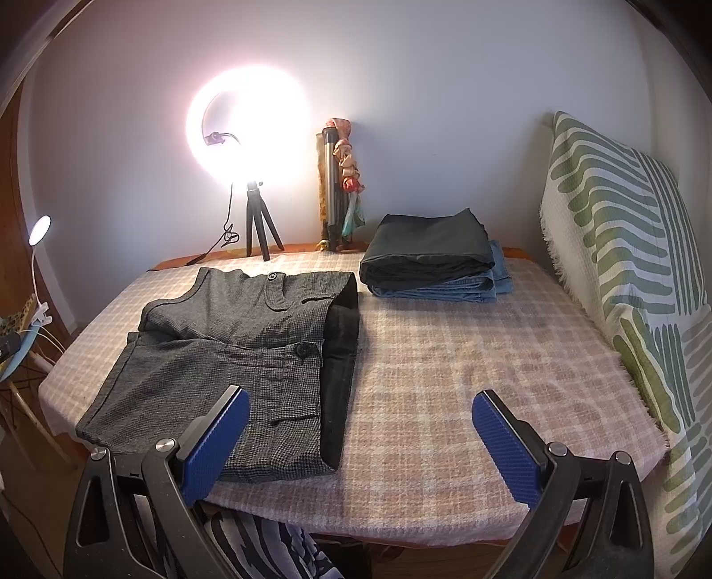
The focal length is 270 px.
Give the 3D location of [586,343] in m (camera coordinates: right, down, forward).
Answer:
(0.377, 0.057, 0.339)

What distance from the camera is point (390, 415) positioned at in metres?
0.282

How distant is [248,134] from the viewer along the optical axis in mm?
502

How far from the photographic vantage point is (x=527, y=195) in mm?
585

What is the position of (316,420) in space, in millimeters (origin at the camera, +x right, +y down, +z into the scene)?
(-42, 111, 258)

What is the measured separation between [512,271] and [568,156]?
330 millimetres

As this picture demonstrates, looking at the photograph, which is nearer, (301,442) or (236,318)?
(301,442)

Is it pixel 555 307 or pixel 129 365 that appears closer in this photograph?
pixel 129 365

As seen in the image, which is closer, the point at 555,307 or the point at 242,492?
the point at 242,492

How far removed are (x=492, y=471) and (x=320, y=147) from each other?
0.670 meters

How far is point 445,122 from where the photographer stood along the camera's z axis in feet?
1.679

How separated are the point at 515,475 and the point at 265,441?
23.4 centimetres

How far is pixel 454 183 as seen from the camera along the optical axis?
1.957ft

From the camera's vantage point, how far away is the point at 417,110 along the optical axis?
50.1 cm

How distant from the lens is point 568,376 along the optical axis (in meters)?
0.293

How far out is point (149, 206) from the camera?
65.0 centimetres

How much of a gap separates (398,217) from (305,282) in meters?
0.291
